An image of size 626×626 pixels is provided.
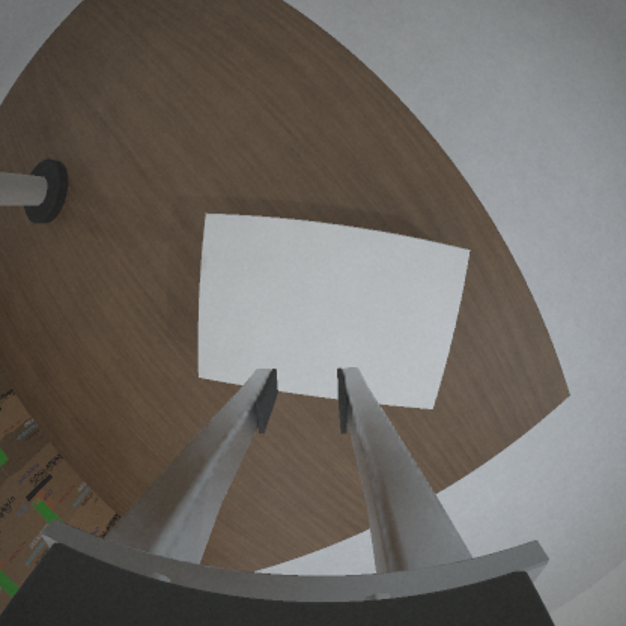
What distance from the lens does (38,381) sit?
360 millimetres

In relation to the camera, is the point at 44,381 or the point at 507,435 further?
the point at 44,381

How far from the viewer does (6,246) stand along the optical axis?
31.5cm

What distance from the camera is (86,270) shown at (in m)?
0.314

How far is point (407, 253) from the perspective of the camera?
9.21 inches

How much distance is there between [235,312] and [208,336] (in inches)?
1.36

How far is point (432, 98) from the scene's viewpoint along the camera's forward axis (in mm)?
767

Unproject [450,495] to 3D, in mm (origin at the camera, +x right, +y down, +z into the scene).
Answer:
(595, 782, 1062)

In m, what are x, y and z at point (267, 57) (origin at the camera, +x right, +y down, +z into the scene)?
(-0.052, -0.279, 0.252)

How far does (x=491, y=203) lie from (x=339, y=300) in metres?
0.867

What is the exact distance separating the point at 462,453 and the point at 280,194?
1.226 feet

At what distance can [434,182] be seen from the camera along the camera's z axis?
27.2 centimetres

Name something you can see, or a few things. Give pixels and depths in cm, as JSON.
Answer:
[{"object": "box", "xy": [327, 306], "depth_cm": 24.7}]

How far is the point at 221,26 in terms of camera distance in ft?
0.795

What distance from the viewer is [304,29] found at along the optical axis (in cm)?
24.1

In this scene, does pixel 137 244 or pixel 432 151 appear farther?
pixel 137 244

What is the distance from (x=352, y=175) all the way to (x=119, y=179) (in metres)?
0.266
